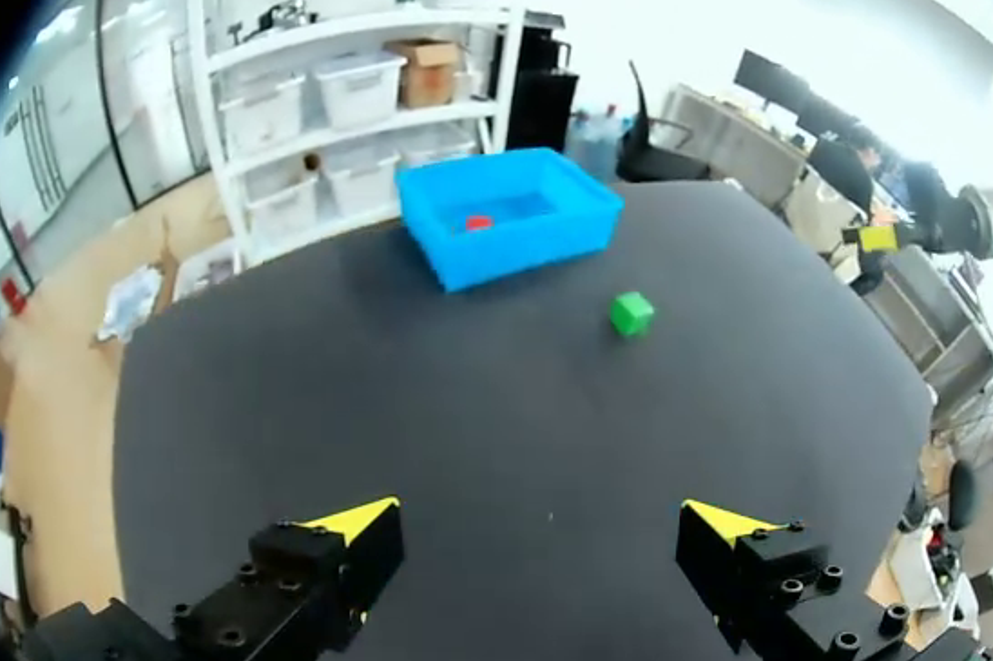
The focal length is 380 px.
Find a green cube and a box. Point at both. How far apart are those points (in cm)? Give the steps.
Green cube: at (629, 310), depth ~ 37.2 cm
Box: at (508, 239), depth ~ 36.9 cm
Difference across the image ~ 14.1 cm
Depth difference = 37.2 - 36.9 = 0.3 cm
Distance = sqrt(difference across the image**2 + depth difference**2) = sqrt(14.1**2 + 0.3**2) = 14.1 cm
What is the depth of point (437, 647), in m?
0.197
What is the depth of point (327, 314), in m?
0.343
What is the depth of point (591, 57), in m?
1.638
